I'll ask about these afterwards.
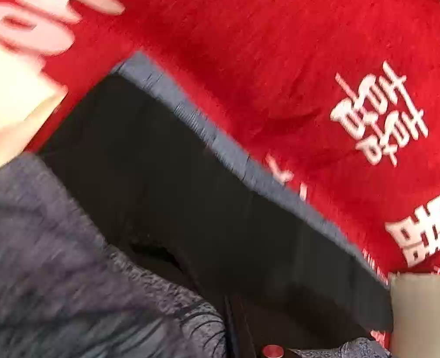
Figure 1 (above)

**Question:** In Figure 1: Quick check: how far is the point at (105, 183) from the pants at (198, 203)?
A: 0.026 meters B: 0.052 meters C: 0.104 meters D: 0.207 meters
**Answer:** C: 0.104 meters

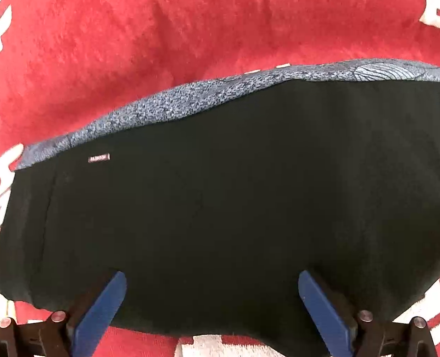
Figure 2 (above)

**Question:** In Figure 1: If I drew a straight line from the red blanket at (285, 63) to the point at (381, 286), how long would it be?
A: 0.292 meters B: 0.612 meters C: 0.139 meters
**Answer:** B: 0.612 meters

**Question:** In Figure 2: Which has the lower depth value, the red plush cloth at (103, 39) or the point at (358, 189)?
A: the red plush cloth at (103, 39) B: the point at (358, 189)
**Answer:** B: the point at (358, 189)

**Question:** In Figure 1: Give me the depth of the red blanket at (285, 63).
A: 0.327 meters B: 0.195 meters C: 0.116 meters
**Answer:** A: 0.327 meters

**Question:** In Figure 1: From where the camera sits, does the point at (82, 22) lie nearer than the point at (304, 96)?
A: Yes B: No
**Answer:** A: Yes

